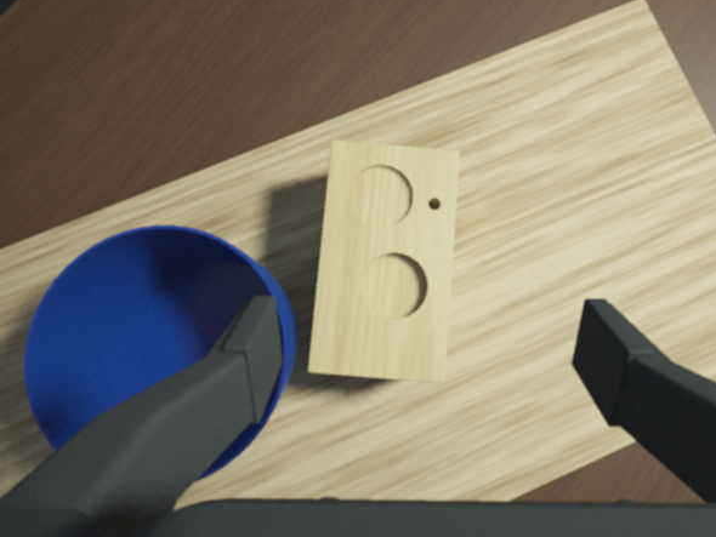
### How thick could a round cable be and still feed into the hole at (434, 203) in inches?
0.3in

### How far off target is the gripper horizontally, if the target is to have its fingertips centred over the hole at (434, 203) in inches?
2.8in

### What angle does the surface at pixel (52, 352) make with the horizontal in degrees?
85 deg

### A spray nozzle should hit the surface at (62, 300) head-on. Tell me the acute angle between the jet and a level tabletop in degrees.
4 deg

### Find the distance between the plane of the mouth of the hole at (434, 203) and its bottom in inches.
0.5in

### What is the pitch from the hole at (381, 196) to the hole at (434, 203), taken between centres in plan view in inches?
1.3in

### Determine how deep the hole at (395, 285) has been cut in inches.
0.3in

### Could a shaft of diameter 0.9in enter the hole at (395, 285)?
Yes

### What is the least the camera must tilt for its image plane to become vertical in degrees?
85 deg

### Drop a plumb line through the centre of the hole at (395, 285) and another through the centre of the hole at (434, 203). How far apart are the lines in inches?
2.2in

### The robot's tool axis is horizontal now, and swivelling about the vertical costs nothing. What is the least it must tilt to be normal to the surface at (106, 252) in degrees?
4 deg

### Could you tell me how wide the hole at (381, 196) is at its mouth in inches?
1.6in

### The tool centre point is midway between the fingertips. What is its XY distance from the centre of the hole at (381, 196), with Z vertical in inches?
2.9in

